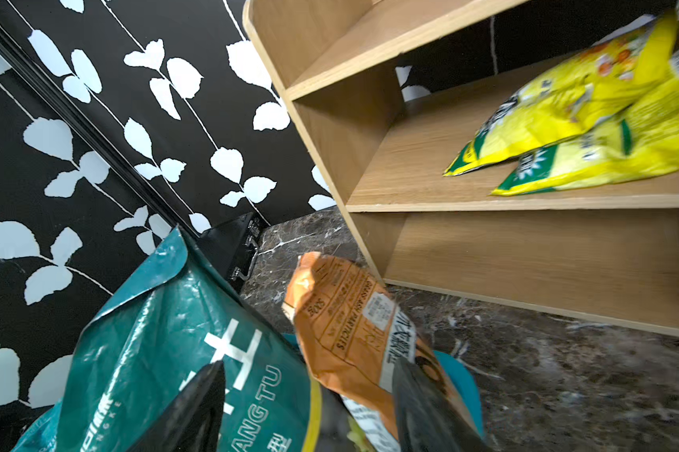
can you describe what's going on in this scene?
a gripper is reaching toward a teal bag and an orange-brown packet near a dark marbled surface. to the right is a light wooden shelf with yellow and green packets on it, and the wall behind has a black and white leaf pattern.
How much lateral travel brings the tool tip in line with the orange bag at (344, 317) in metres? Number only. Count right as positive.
0.025
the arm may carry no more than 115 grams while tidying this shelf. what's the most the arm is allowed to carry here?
it can carry up to 115 grams.
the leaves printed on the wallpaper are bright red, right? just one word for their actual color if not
white
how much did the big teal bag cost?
i can't tell what it cost from the photo.
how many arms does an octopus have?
eight arms
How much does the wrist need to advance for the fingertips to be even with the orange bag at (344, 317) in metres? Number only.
0.071
